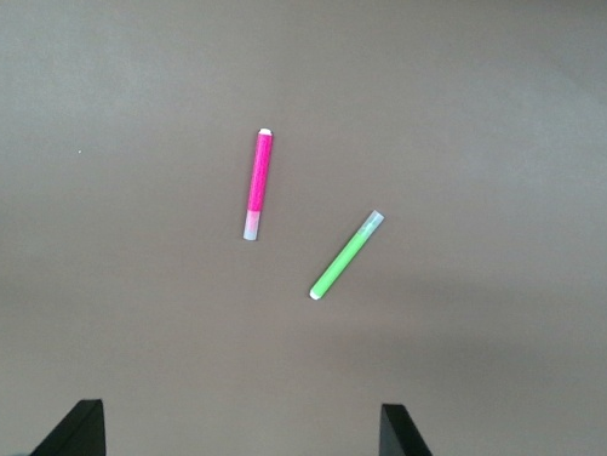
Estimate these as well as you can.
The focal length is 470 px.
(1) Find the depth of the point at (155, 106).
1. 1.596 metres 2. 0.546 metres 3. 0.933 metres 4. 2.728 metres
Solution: 2.
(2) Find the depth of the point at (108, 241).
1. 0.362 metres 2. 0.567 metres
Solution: 2.
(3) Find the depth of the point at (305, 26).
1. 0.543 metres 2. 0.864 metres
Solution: 1.
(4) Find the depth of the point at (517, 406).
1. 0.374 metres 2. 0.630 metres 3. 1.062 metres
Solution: 2.
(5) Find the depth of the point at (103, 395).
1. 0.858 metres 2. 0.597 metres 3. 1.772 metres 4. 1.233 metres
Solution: 2.
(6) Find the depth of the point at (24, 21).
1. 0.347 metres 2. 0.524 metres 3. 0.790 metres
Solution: 2.
